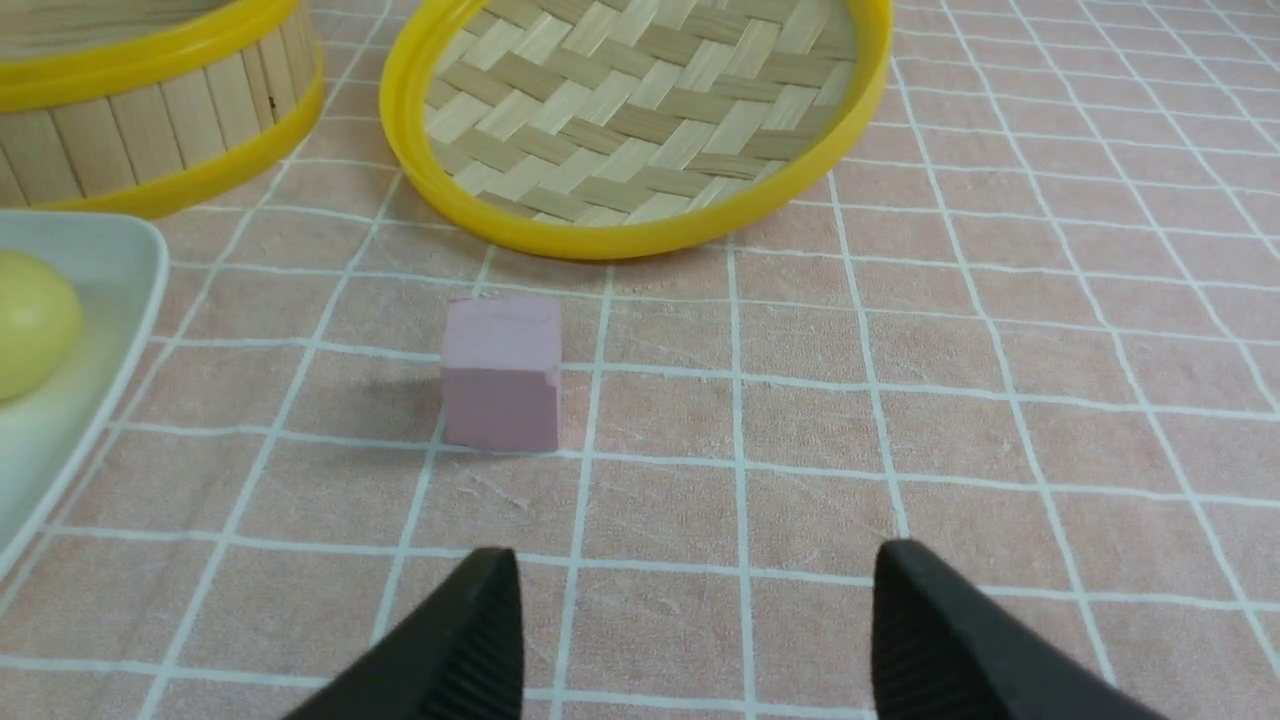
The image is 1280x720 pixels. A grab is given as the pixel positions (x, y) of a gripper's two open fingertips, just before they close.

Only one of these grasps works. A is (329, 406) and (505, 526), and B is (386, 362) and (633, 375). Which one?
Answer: B

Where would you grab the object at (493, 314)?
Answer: [[417, 391], [595, 396]]

